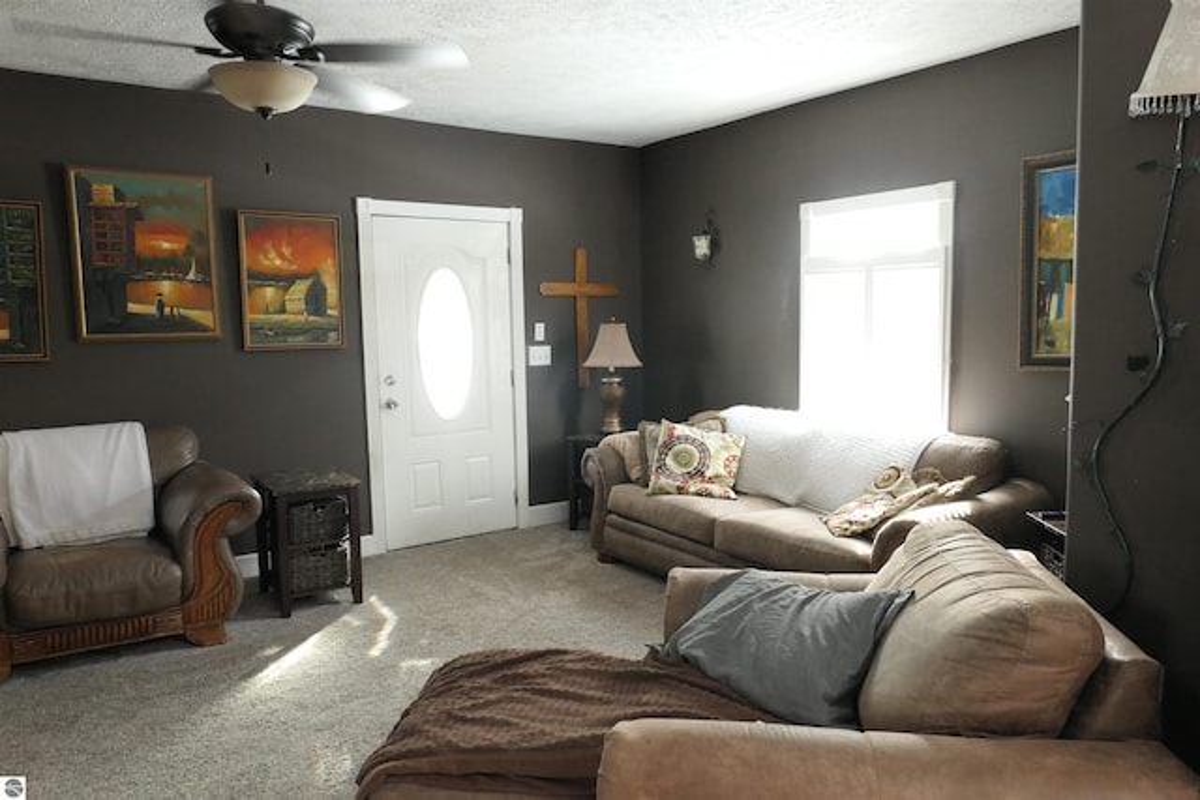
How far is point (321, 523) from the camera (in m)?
4.17
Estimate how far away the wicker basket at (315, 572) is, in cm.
418.4
